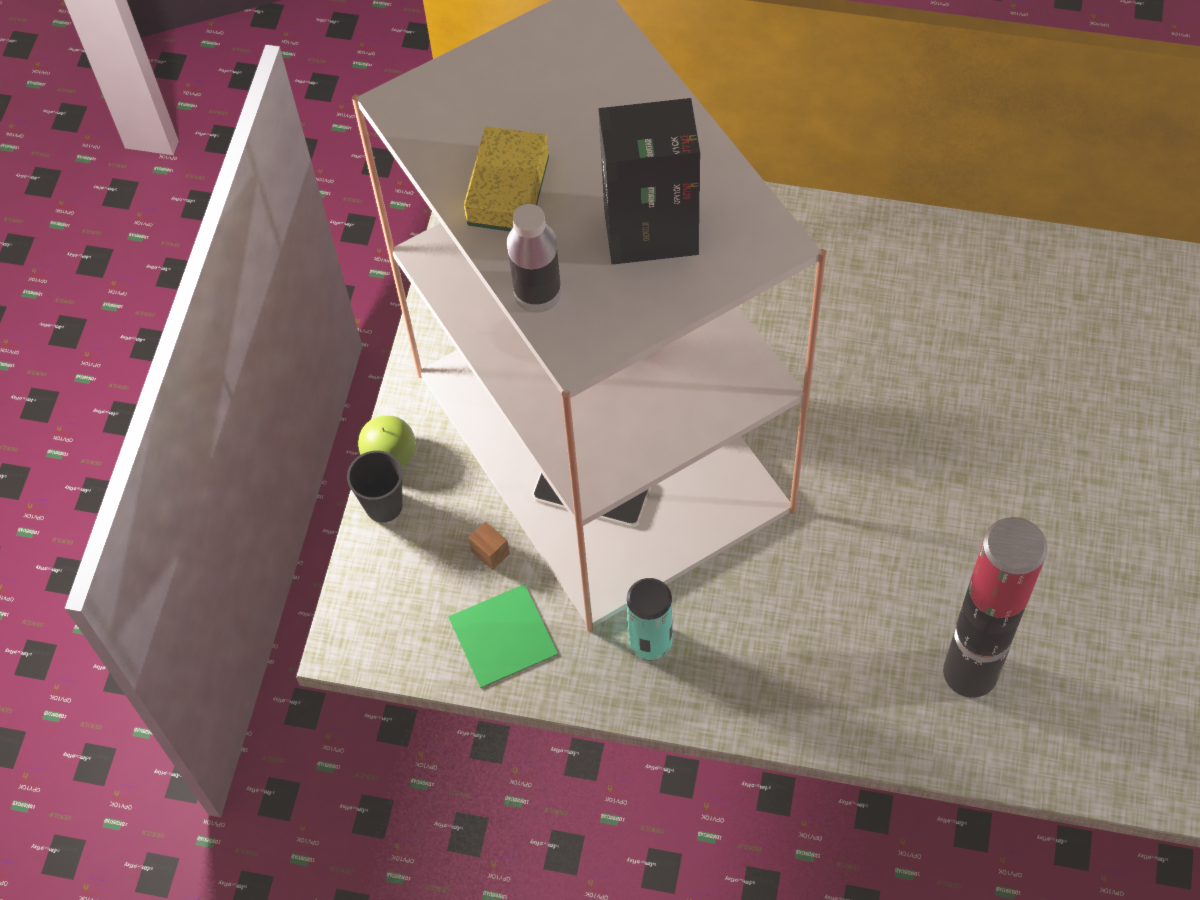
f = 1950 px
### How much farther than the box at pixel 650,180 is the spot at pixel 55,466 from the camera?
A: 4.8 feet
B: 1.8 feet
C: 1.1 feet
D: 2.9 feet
A

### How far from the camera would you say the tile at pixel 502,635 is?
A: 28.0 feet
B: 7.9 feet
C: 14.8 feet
B

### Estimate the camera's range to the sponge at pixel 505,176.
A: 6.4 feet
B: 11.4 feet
A

